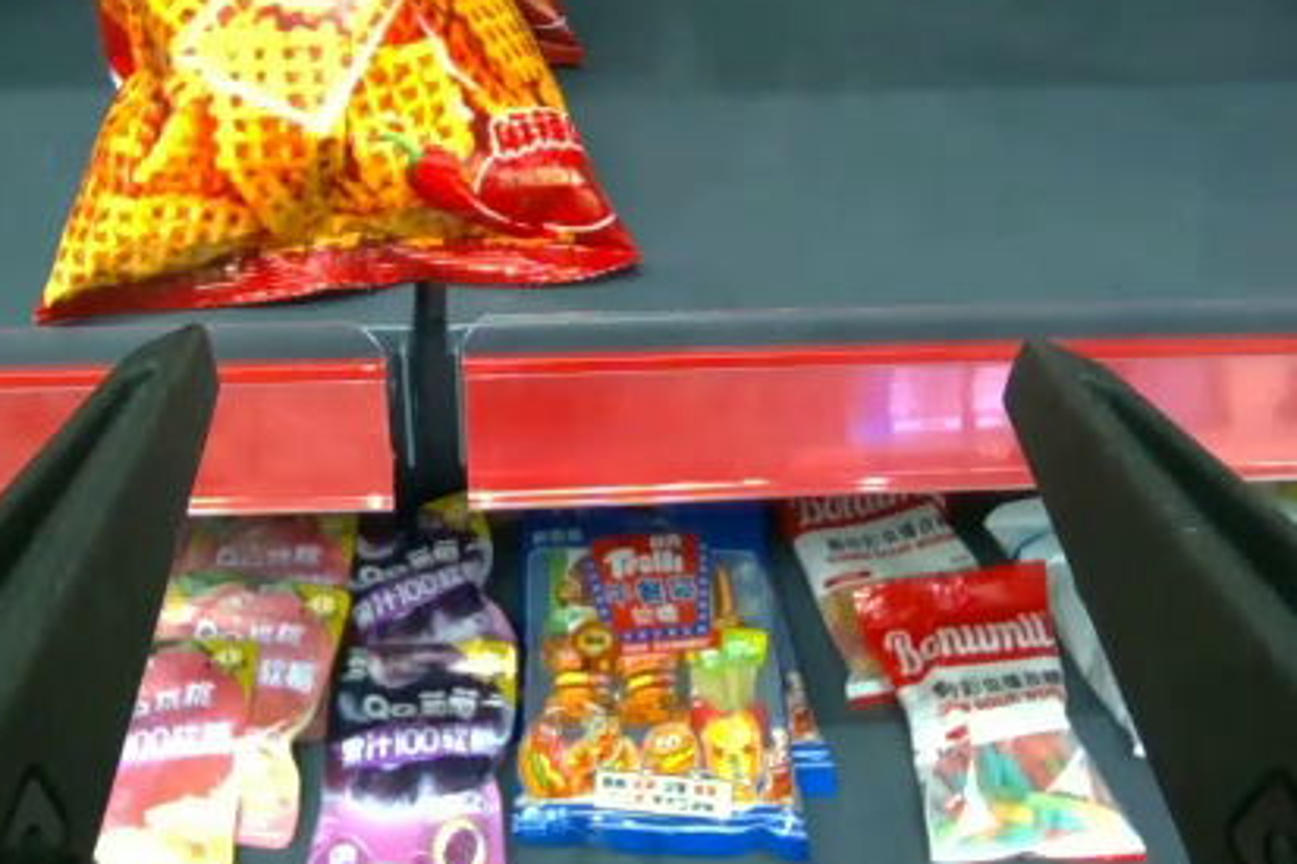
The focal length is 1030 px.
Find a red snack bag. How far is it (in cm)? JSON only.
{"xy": [959, 626], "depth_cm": 65.3}
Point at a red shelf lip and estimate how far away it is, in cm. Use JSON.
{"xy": [701, 425], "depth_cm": 26.6}
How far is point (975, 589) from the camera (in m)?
0.665
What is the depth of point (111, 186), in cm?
24.1
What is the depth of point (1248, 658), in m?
0.083
